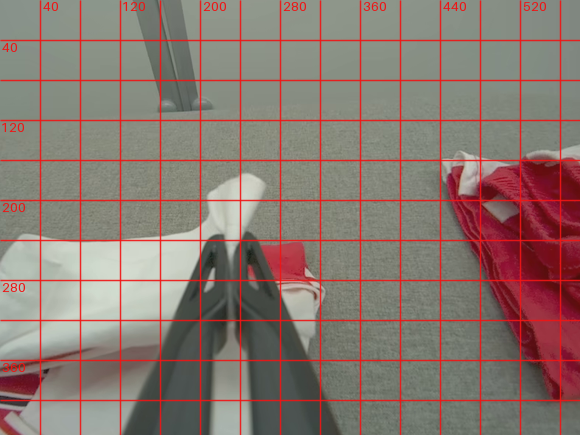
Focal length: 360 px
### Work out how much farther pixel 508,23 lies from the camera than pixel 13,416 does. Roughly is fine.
about 0.45 m

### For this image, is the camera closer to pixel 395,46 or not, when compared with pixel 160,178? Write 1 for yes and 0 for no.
0

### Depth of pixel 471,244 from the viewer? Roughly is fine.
about 0.24 m

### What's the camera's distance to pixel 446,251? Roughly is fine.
about 0.24 m

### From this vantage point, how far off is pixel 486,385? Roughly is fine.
about 0.19 m

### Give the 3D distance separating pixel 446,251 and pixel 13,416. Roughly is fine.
about 0.25 m

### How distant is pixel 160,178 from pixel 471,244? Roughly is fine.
about 0.22 m

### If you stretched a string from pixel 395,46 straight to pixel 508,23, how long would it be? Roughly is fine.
about 0.16 m

